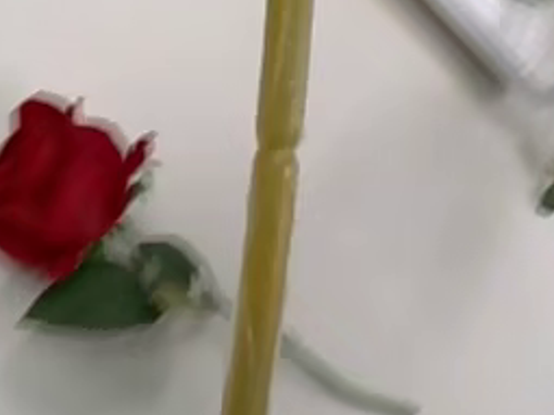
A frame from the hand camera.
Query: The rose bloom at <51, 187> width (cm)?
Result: about 6.3 cm
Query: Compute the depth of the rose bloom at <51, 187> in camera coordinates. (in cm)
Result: about 38.1 cm
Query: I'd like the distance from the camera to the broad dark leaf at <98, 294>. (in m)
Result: about 0.402 m
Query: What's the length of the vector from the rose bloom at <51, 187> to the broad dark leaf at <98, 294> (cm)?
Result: about 5.6 cm
